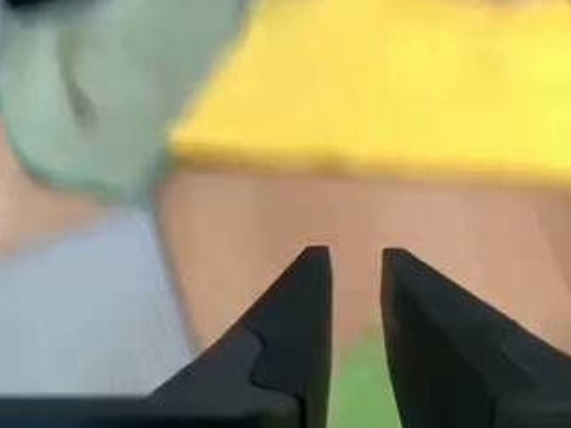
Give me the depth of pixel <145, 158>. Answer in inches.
19.0 in.
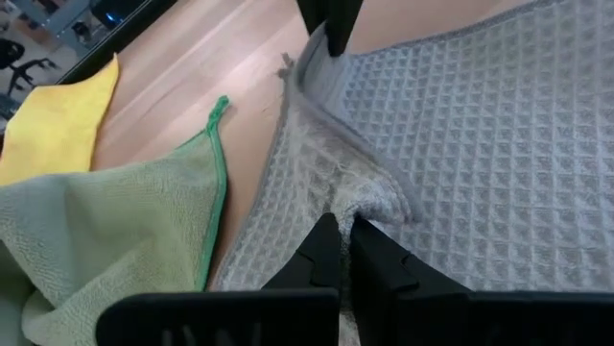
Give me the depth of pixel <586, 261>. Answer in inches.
4.1 in.
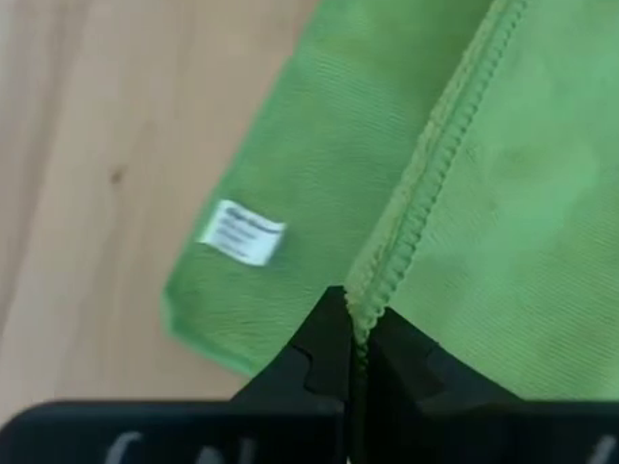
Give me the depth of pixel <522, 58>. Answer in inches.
7.6 in.
